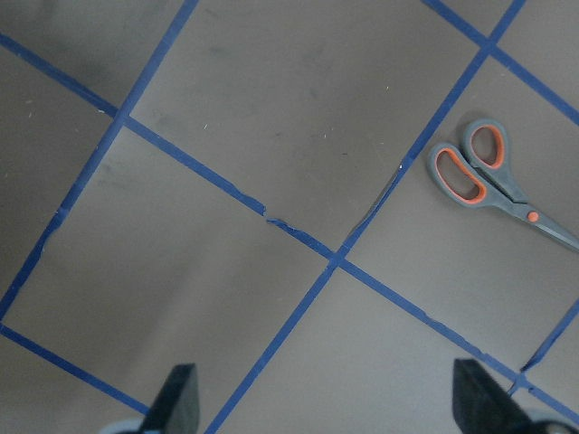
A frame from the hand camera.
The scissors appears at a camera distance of 16 in.
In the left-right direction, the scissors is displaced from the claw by 7 in to the right.
